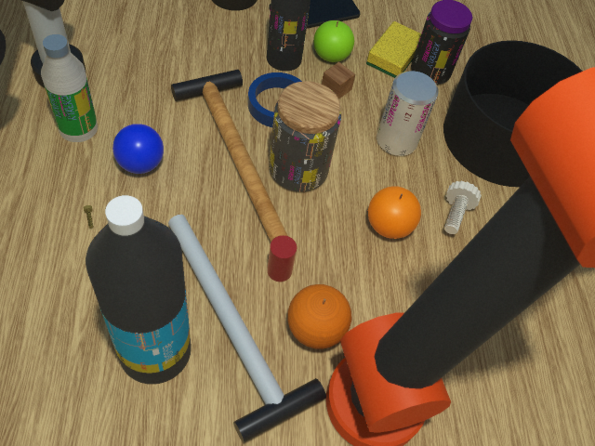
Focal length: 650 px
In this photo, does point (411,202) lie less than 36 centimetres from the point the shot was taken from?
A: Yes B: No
B
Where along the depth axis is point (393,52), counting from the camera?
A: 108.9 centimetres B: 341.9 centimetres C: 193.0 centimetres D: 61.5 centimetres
A
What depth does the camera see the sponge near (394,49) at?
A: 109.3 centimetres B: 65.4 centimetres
A
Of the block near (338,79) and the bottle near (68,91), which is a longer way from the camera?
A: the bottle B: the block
B
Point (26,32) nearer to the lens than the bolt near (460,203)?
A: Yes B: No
B
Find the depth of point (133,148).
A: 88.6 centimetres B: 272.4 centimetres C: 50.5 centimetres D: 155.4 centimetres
A
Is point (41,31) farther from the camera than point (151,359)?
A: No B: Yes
B
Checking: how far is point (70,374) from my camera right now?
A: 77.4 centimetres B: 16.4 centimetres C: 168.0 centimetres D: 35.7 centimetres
A
